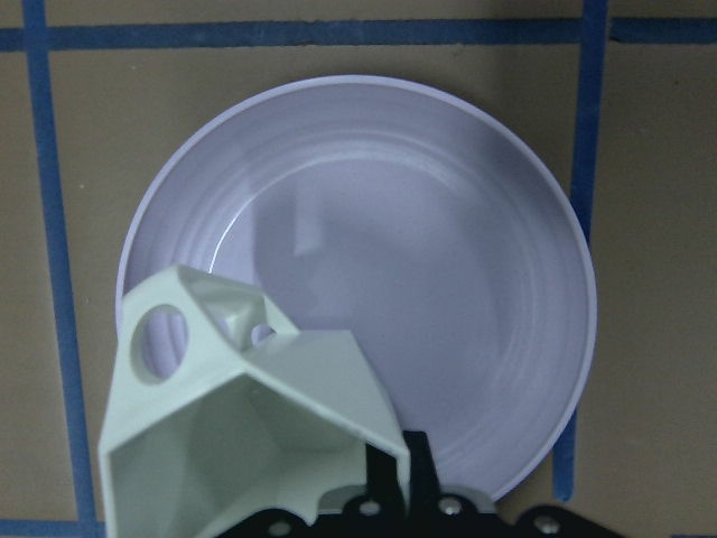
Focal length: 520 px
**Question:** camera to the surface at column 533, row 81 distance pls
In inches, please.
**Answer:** approximately 8.5 inches

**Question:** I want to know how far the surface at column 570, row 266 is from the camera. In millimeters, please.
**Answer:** approximately 211 millimeters

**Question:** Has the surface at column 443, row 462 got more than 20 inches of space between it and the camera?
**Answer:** no

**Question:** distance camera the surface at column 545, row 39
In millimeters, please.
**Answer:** approximately 212 millimeters

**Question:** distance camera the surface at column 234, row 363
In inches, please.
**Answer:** approximately 5.2 inches

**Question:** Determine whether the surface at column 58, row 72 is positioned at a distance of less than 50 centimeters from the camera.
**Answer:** yes

